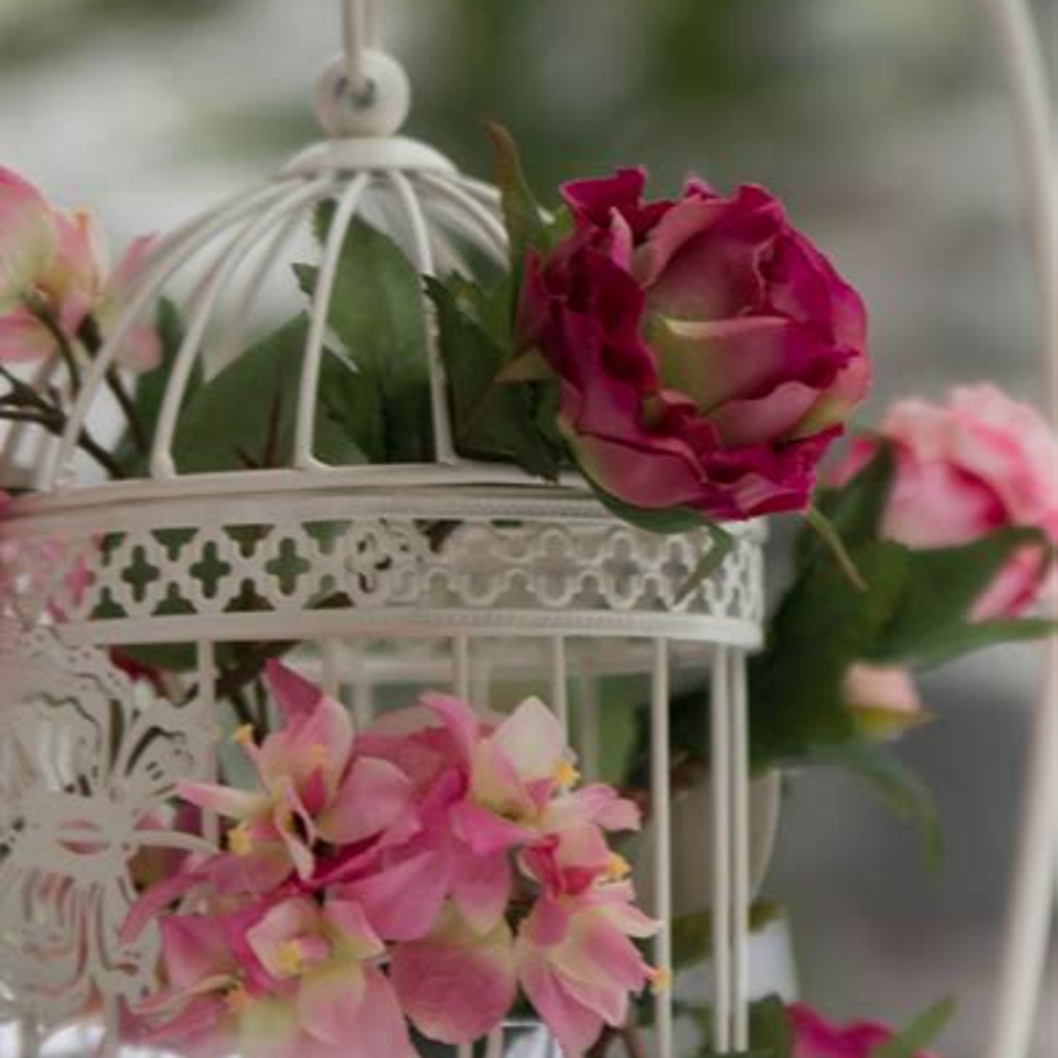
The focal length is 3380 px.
**I'd like to know the width of the deep pink rose located at (x=694, y=345).
[A] 0.048 metres
[B] 0.069 metres**
B

**Give the depth of the deep pink rose located at (x=694, y=345) relative to the camera.
[A] 1.243 metres
[B] 2.571 metres
[C] 0.601 metres**
C

